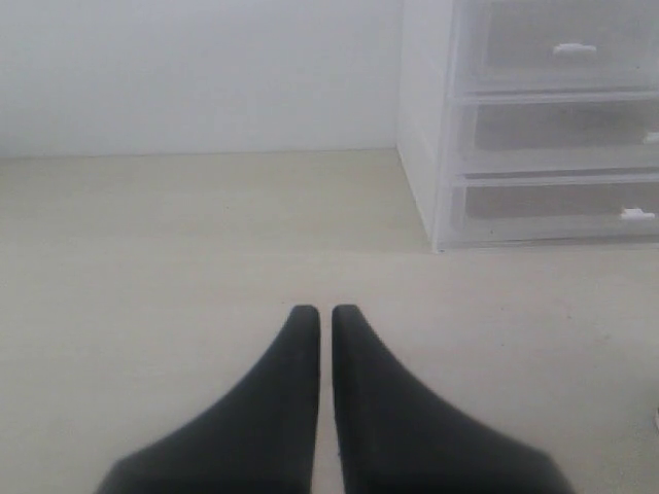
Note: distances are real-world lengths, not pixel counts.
The segment joining pixel (269, 104) and pixel (545, 294) has a length of 40.5 cm.
Pixel (405, 376) lies at a distance from pixel (482, 170) of about 38.2 cm.
Measured from the camera, pixel (486, 203) is 45.9 cm away.
The z-distance from the camera to pixel (366, 343) is 9.5 cm.
Checking pixel (482, 170) against pixel (405, 376), the one with less depth is pixel (405, 376).
From pixel (519, 273) to pixel (366, 343) it is 38.7 cm.
